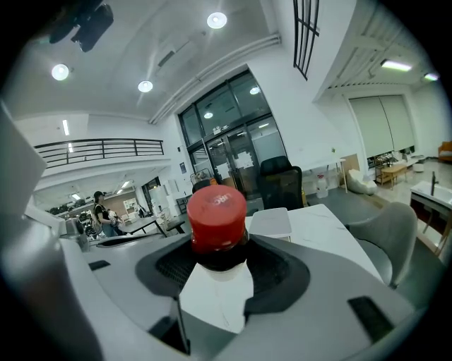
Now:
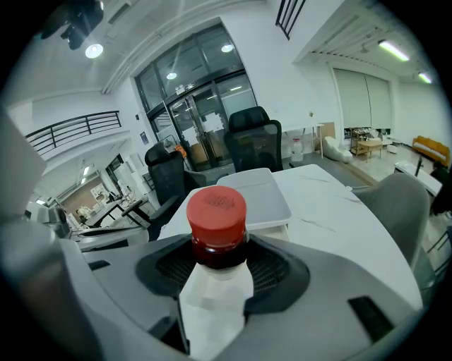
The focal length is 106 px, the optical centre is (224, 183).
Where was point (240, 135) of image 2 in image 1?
[269, 175]
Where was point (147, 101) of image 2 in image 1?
[188, 136]
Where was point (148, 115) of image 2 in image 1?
[188, 148]
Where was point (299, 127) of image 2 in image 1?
[323, 164]
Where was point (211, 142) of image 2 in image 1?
[241, 177]
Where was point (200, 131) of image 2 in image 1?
[232, 167]
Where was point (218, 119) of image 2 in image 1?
[249, 157]
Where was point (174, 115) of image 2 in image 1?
[210, 151]
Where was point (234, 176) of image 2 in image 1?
[264, 212]
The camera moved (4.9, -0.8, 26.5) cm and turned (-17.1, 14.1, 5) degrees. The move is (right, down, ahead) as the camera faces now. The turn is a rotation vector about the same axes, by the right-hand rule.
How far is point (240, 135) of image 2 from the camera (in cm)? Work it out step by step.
Same point in image 1: (269, 175)
Lens distortion: small
With the camera's turn undone = (269, 175) rotated by (17.1, -14.1, -5) degrees = (240, 140)
Parallax in y = 140 - 135 = 5 px, too small to triangulate
Depth by eye ≈ 86.9 cm
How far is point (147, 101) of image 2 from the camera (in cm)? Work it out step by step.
Same point in image 1: (188, 136)
Lens distortion: too large to triangulate
Depth by eye ≈ 273.5 cm
